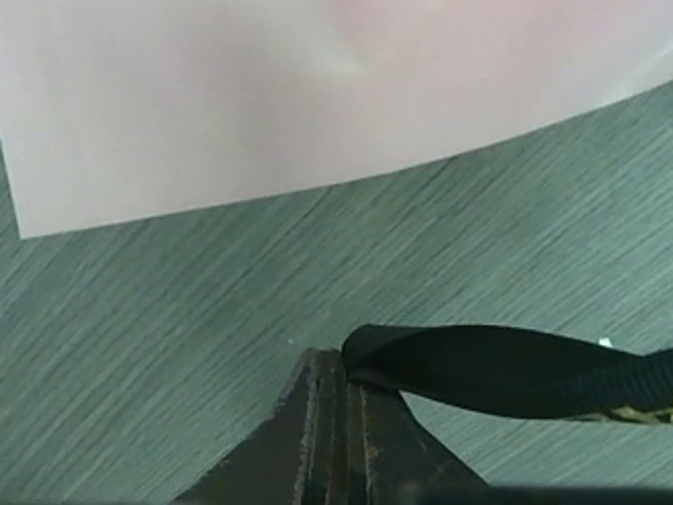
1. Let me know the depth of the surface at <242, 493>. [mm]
81 millimetres.
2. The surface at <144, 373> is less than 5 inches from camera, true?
No.
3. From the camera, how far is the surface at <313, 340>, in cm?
25.1 centimetres.
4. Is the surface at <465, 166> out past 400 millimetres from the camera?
No.
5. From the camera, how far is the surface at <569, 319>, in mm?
229 millimetres.
